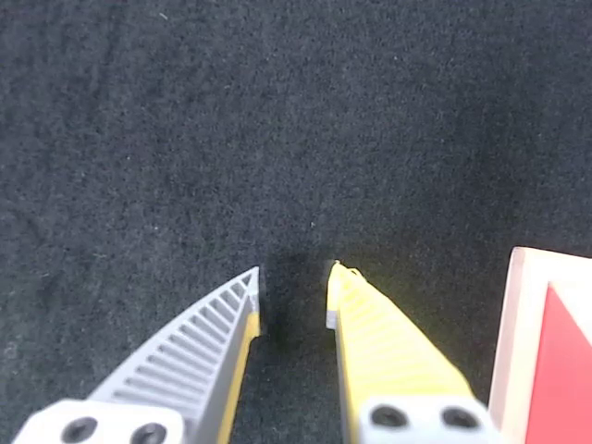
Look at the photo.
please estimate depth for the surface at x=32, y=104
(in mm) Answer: 134 mm
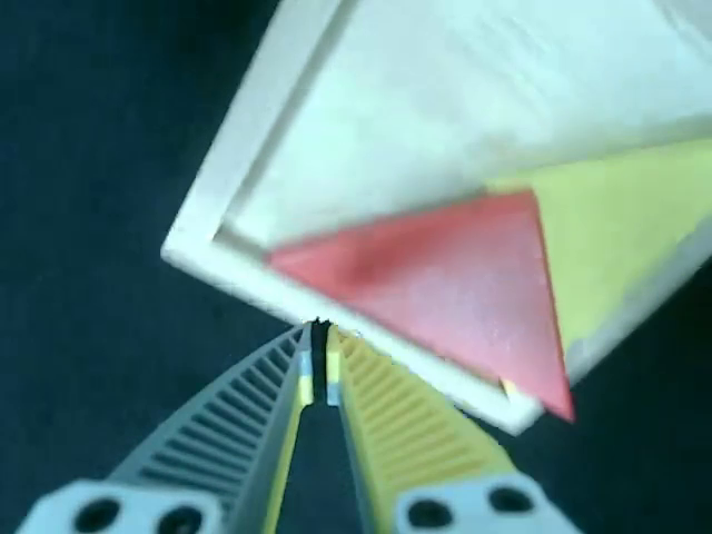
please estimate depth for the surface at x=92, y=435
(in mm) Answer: 171 mm
